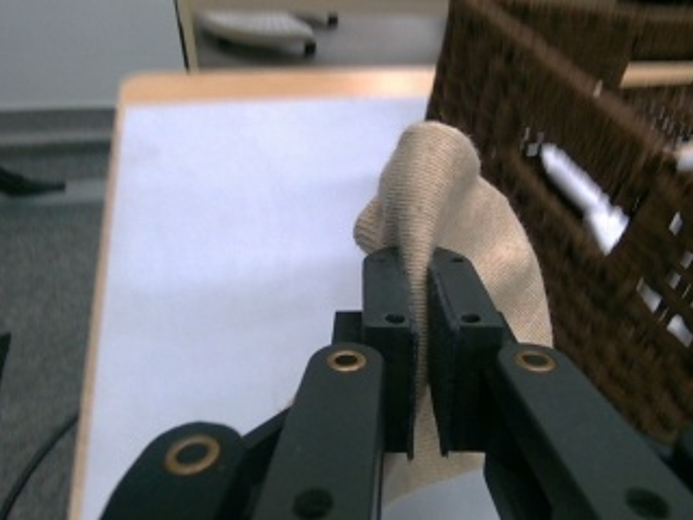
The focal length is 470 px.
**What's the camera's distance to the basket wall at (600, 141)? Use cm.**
around 17.4 cm

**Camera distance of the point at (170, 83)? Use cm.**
around 41.7 cm

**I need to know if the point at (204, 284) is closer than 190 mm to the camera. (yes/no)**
no

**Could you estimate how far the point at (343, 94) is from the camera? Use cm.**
around 42.4 cm

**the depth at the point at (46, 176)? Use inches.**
around 48.2 in

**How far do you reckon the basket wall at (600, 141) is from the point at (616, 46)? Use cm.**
around 18.9 cm

